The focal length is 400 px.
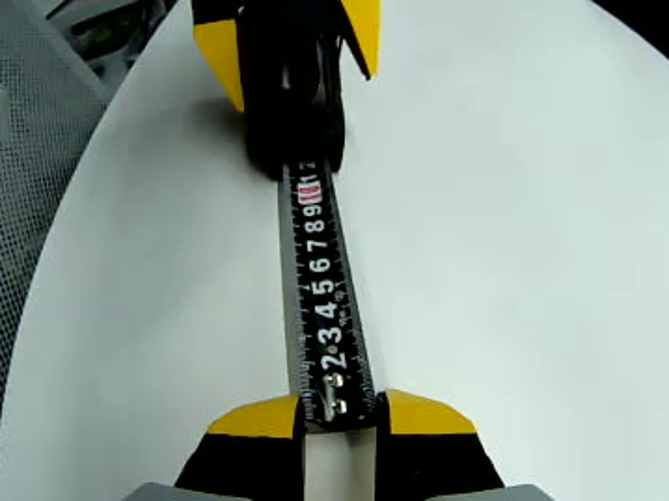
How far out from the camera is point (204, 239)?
0.171m

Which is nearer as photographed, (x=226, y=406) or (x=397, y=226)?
(x=226, y=406)

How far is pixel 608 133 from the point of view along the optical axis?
19.5cm

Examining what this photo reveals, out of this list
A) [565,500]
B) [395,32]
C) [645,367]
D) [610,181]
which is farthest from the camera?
[395,32]

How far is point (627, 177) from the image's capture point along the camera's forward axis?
0.174 meters

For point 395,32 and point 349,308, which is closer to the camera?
point 349,308

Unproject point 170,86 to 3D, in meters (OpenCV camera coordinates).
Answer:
(-0.125, -0.121, 0.261)

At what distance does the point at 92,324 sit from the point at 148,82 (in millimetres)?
211

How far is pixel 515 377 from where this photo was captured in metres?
0.128

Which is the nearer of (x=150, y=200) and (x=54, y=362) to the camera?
(x=54, y=362)

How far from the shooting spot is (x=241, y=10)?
173 millimetres

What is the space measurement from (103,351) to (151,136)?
0.454ft

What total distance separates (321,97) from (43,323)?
17.3 centimetres

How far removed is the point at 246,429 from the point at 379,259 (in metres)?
0.093

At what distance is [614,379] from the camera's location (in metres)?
0.120

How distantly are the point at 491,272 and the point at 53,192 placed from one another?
27.2 cm

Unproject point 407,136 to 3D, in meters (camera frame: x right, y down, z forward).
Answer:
(0.039, -0.060, 0.202)

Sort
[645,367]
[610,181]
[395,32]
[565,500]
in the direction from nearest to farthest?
[565,500] → [645,367] → [610,181] → [395,32]

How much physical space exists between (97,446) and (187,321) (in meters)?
0.065

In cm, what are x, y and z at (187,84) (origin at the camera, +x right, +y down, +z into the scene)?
(-11.1, -12.0, 26.0)

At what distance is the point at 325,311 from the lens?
0.141 m

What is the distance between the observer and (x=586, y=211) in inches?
6.49

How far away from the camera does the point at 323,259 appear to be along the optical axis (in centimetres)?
15.5
